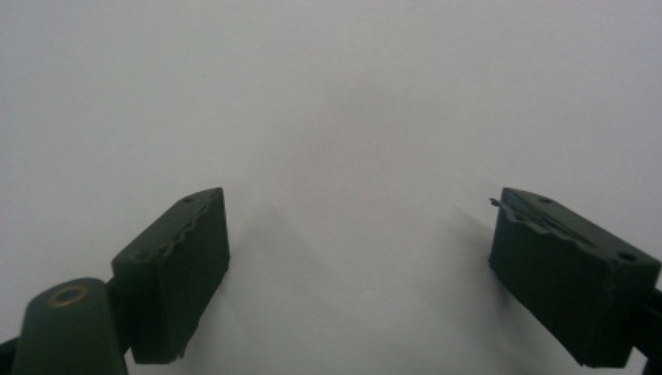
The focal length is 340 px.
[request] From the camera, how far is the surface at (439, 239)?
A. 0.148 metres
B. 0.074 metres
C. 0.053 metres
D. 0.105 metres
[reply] D
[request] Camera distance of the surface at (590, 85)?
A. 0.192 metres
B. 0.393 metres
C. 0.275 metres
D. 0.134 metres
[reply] D
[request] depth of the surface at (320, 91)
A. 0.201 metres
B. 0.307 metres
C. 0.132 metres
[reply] C
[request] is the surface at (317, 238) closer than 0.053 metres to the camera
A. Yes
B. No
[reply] B
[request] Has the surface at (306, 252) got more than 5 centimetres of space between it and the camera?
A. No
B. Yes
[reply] B
